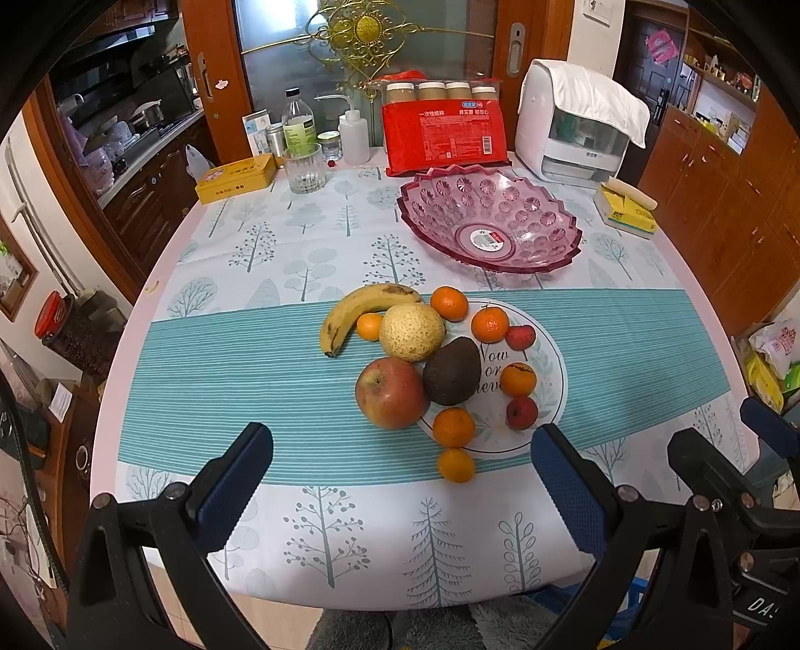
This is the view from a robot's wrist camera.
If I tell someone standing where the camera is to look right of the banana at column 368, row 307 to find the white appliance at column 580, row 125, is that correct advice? yes
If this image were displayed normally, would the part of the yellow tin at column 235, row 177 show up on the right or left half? left
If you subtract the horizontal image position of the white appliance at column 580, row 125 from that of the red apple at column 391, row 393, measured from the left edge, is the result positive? no
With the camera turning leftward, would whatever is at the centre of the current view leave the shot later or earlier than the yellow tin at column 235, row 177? earlier
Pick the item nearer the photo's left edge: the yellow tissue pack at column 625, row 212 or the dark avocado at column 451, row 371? the dark avocado
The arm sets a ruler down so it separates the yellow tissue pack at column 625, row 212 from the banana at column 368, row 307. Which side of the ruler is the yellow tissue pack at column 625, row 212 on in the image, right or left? right
